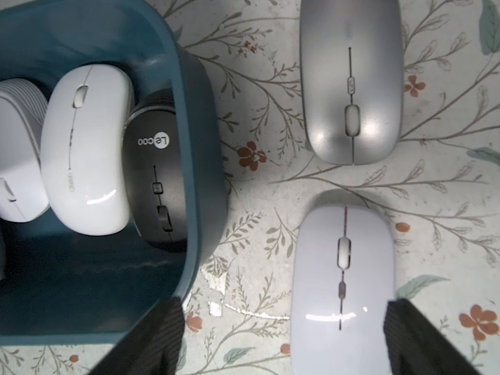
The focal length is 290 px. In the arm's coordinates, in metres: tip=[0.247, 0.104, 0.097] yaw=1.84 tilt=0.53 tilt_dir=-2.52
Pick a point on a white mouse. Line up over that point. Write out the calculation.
White mouse: pixel (339, 297)
Spot straight below the gripper: (313, 246)
Error right in the image ≈ 0.015 m
Error up in the image ≈ -0.023 m
Image right, in the arm's axes = (cos(yaw), sin(yaw)) = (cos(1.84), sin(1.84)) = (-0.266, 0.964)
Image up, in the arm's axes = (-sin(yaw), cos(yaw)) = (-0.964, -0.266)
Move = error right · image right + error up · image up = 0.015 · (-0.266, 0.964) + (-0.023) · (-0.964, -0.266) = (0.018, 0.021) m
New position = tip + move = (0.247, 0.104) + (0.018, 0.021) = (0.265, 0.125) m
Length of the move = √(0.018² + 0.021²) = 0.028 m
Lined up before the move (within 0.02 m)? 0.028 ≥ 0.02, so no
